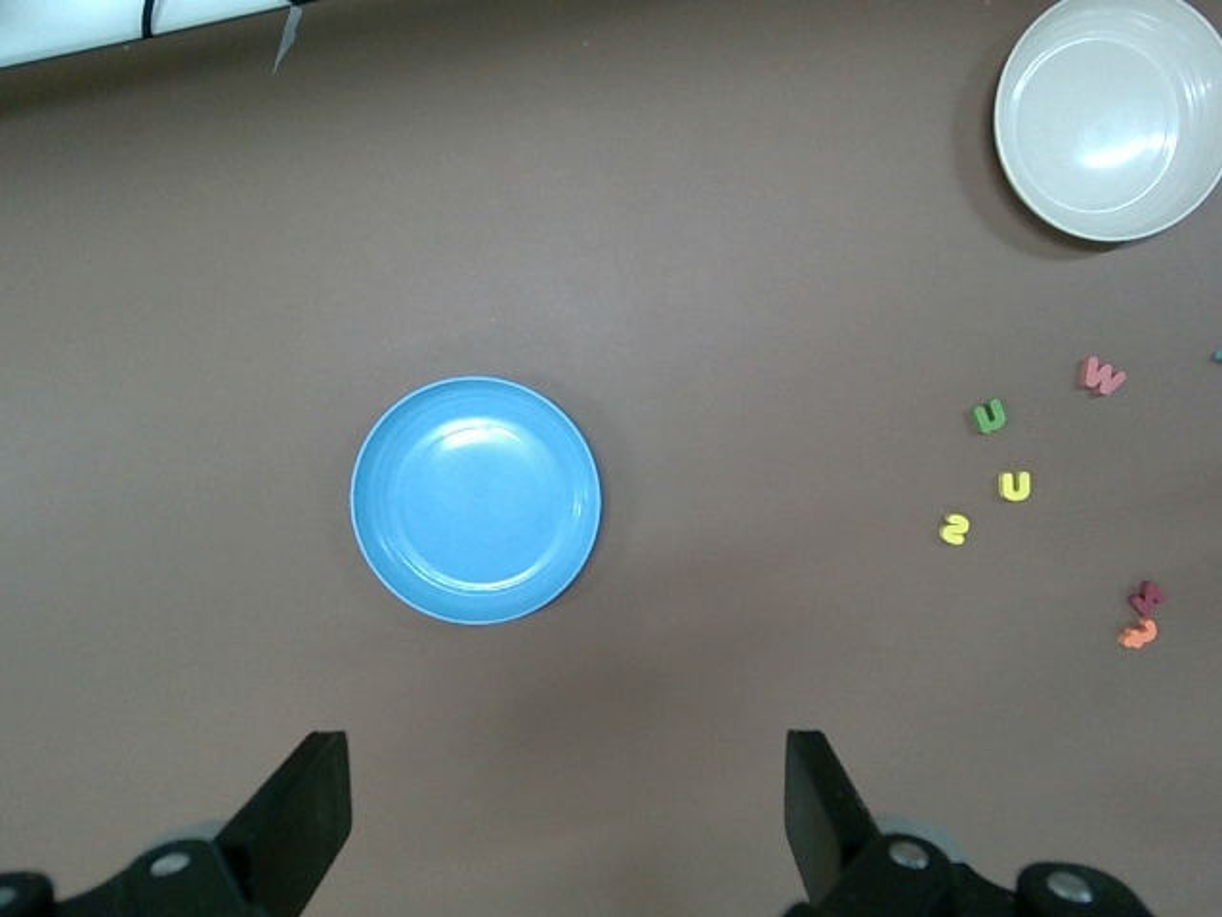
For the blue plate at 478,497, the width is 19.6cm.
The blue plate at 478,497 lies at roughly 60.5cm from the camera.
